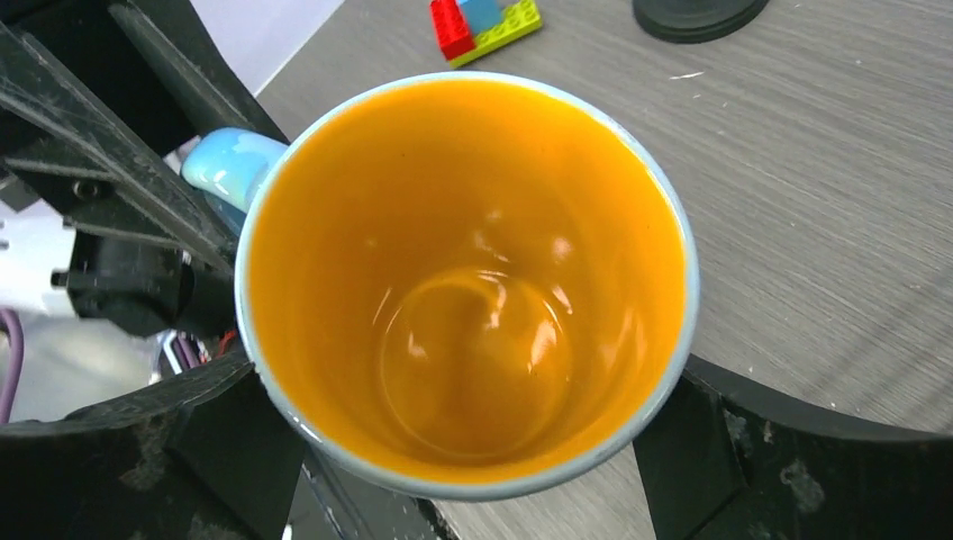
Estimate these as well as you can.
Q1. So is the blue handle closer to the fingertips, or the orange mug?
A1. the orange mug

